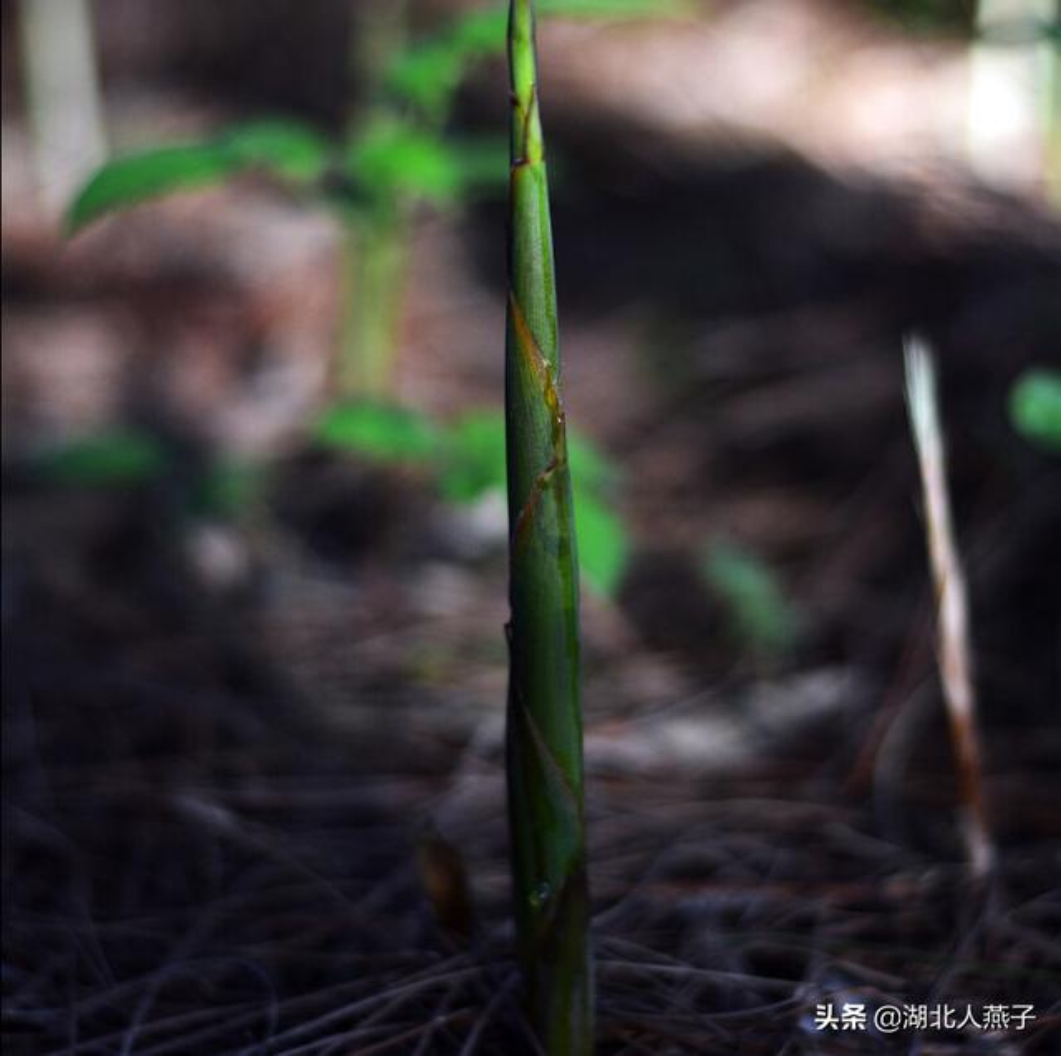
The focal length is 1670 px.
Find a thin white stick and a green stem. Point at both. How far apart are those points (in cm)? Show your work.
Thin white stick: pixel (949, 599), depth ≈ 42.3 cm
Green stem: pixel (372, 305), depth ≈ 59.3 cm
Offset across the image ≈ 18.9 cm
Depth offset = 59.3 - 42.3 = 17.0 cm
Total distance = √(offset across the image² + depth offset²) = √(18.9² + 17.0²) = 25.4 cm
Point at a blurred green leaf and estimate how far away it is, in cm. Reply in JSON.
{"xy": [203, 168], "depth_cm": 47.4}
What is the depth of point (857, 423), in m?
0.623
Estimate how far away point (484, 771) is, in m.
0.473
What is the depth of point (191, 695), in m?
0.500
